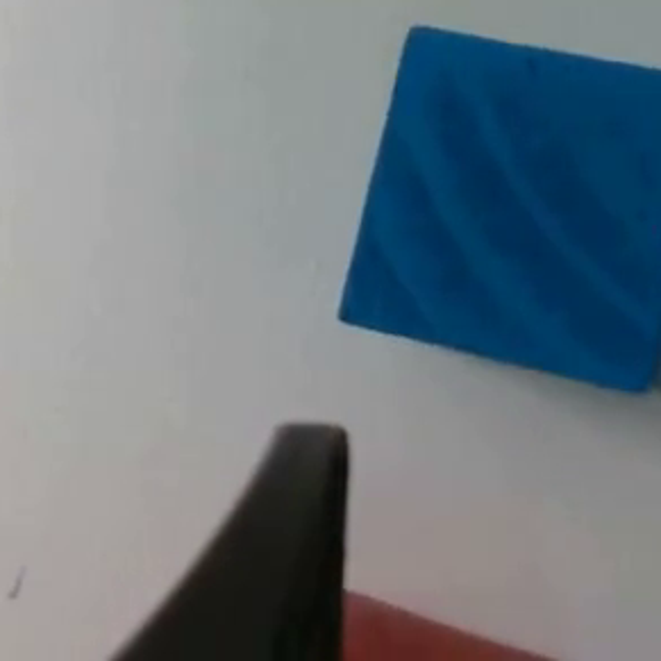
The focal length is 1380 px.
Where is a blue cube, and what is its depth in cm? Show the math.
Pixel: (537, 178)
Edge pixels: (495, 357), (567, 56)
Apparent size = √((567 - 495)² + (357 - 56)²) = 309 px
Real size ≈ 4.9 cm
Depth = focal length · real size / apparent size = 1380 · 4.9 / 309 = 21.9 cm
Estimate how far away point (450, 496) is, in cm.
25.8
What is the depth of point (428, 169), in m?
0.220
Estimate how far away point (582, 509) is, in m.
0.253
